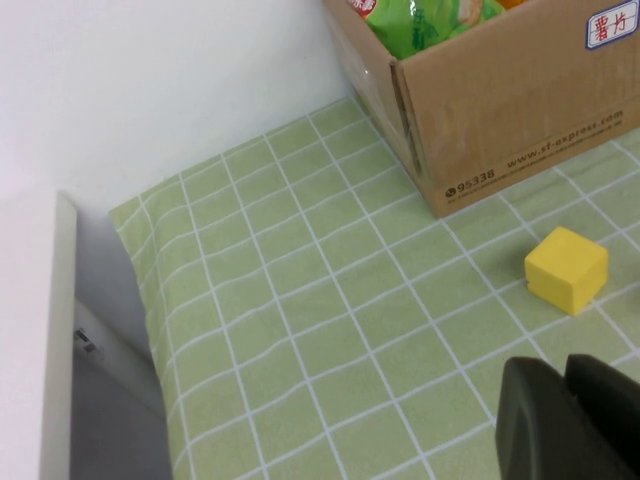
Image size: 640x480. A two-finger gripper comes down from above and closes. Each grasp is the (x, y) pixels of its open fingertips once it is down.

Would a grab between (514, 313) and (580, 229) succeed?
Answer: Yes

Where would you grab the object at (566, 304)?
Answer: [[500, 293], [632, 262]]

